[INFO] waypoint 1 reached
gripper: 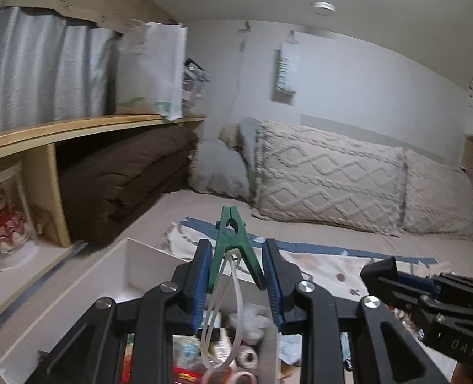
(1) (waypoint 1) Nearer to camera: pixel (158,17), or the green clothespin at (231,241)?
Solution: the green clothespin at (231,241)
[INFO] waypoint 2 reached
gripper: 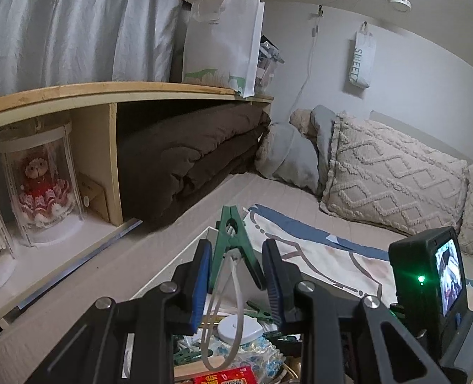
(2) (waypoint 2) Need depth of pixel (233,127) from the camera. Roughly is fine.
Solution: Around 600 millimetres.
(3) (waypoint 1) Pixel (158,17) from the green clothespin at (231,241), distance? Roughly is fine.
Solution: That's roughly 1314 millimetres.
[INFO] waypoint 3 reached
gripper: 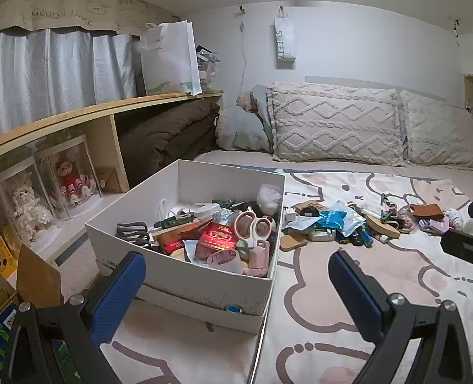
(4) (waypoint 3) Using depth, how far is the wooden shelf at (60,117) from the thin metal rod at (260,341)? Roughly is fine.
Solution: Roughly 571 millimetres in a straight line.
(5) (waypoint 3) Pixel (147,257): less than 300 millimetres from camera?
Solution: Yes.
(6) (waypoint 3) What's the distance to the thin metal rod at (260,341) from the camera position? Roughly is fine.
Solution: 233 millimetres, roughly.
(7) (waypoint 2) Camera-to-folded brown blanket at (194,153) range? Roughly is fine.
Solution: Close to 450 millimetres.
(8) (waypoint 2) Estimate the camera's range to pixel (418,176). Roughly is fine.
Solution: It's roughly 602 millimetres from the lens.
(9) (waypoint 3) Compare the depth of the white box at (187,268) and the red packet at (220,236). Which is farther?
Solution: It would be the red packet.
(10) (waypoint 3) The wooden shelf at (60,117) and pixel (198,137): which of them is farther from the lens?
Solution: I think pixel (198,137).
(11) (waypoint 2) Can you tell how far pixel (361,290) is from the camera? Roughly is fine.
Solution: Roughly 385 millimetres.
